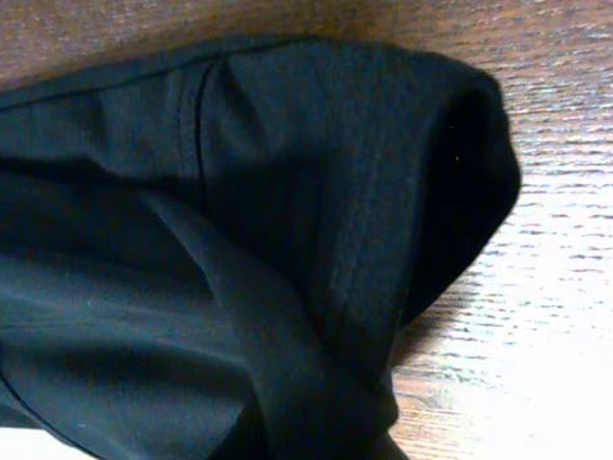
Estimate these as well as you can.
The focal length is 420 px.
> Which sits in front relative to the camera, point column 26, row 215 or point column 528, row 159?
point column 528, row 159
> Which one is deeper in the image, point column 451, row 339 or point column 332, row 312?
point column 451, row 339
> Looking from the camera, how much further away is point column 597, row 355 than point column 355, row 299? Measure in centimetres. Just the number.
2.1
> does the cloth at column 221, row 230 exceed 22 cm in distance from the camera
No
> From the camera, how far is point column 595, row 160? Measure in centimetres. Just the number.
8.8
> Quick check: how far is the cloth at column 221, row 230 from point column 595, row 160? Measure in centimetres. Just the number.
8.7
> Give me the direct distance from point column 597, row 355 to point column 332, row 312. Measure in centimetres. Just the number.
7.4
